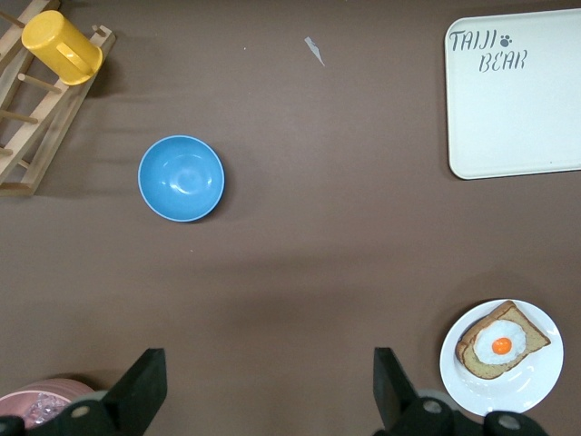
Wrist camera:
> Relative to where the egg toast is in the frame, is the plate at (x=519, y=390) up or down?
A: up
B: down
B: down
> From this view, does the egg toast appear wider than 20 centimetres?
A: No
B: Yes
A: No
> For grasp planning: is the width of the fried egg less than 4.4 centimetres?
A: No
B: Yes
A: No
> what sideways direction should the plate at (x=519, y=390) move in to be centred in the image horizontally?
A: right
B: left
B: left
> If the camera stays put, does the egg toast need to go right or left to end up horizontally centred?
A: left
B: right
A: left
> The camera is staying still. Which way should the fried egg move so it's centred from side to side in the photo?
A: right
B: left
B: left
